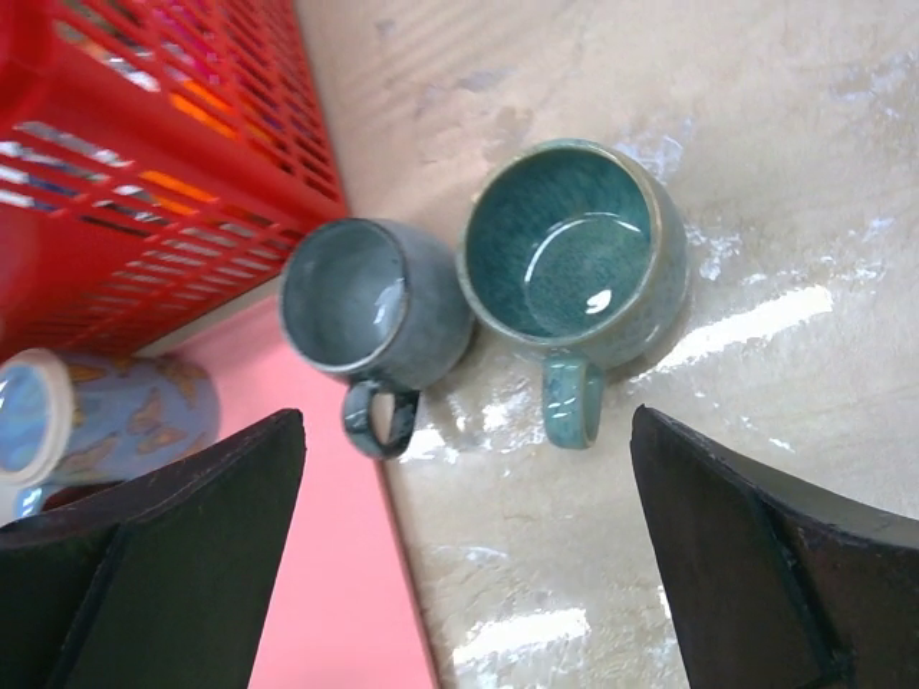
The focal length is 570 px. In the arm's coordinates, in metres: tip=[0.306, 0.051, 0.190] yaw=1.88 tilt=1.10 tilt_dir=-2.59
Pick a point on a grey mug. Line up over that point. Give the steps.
Grey mug: at (375, 309)
Where the gripper would land: (574, 432)
Error right in the picture ≈ -0.136 m
Error up in the picture ≈ 0.079 m
Picture right, in the arm's axes = (cos(yaw), sin(yaw)) = (cos(1.88), sin(1.88)) = (-0.304, 0.953)
Picture up, in the arm's axes = (-sin(yaw), cos(yaw)) = (-0.953, -0.304)
Move = error right × picture right + error up × picture up = -0.136 × (-0.304, 0.953) + 0.079 × (-0.953, -0.304) = (-0.034, -0.154) m
New position = tip + move = (0.306, 0.051) + (-0.034, -0.154) = (0.272, -0.103) m
Distance to move = √((-0.034)² + (-0.154)²) = 0.158 m
Lined up already (within 0.02 m)? 0.158 ≥ 0.02, so no
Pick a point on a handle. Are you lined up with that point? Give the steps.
Handle: at (572, 381)
Where the gripper would land: (574, 432)
Error right in the picture ≈ 0.001 m
Error up in the picture ≈ 0.023 m
Picture right, in the arm's axes = (cos(yaw), sin(yaw)) = (cos(1.88), sin(1.88)) = (-0.304, 0.953)
Picture up, in the arm's axes = (-sin(yaw), cos(yaw)) = (-0.953, -0.304)
Move = error right × picture right + error up × picture up = 0.001 × (-0.304, 0.953) + 0.023 × (-0.953, -0.304) = (-0.022, -0.006) m
New position = tip + move = (0.306, 0.051) + (-0.022, -0.006) = (0.284, 0.045) m
Distance to move = √((-0.022)² + (-0.006)²) = 0.023 m
Lined up (within 0.02 m)? 0.023 ≥ 0.02, so no
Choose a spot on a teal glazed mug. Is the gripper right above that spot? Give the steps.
Teal glazed mug: at (572, 254)
Where the gripper would land: (574, 432)
Error right in the picture ≈ -0.011 m
Error up in the picture ≈ 0.100 m
Picture right, in the arm's axes = (cos(yaw), sin(yaw)) = (cos(1.88), sin(1.88)) = (-0.304, 0.953)
Picture up, in the arm's axes = (-sin(yaw), cos(yaw)) = (-0.953, -0.304)
Move = error right × picture right + error up × picture up = -0.011 × (-0.304, 0.953) + 0.100 × (-0.953, -0.304) = (-0.092, -0.041) m
New position = tip + move = (0.306, 0.051) + (-0.092, -0.041) = (0.214, 0.010) m
Distance to move = √((-0.092)² + (-0.041)²) = 0.101 m
Lined up (within 0.02 m)? 0.101 ≥ 0.02, so no
